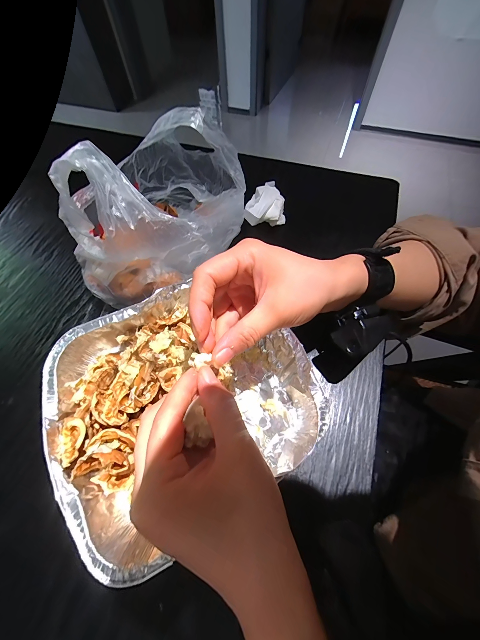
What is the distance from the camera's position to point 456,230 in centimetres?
26.9

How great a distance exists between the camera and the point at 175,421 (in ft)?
0.455

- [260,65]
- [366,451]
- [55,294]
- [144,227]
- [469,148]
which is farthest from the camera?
[260,65]

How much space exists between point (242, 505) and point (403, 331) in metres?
0.284

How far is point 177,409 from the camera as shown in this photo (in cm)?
14.4

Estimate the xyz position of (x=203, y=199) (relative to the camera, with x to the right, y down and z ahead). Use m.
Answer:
(-0.055, -0.181, 0.370)

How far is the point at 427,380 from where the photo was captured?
508mm

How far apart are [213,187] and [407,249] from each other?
0.879 feet

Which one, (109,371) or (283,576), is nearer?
(283,576)

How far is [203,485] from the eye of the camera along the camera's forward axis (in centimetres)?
12.1

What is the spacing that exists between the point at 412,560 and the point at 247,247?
0.381 meters

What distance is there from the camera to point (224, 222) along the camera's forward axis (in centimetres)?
26.9

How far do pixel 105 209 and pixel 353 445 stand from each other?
0.990ft

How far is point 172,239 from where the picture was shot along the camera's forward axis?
223 millimetres

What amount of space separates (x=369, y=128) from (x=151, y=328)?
2.198 meters

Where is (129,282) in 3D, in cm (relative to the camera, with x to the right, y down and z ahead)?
(-12.5, -4.3, 27.9)

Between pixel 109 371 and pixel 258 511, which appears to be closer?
pixel 258 511

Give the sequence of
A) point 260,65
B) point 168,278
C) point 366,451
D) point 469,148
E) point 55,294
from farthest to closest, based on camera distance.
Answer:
1. point 260,65
2. point 469,148
3. point 55,294
4. point 168,278
5. point 366,451

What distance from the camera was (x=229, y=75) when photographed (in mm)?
1800

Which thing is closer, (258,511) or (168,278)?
(258,511)

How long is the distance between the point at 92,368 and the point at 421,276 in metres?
0.361

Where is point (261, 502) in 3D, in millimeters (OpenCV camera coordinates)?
(11, 95, 128)

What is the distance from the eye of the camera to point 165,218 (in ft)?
0.724
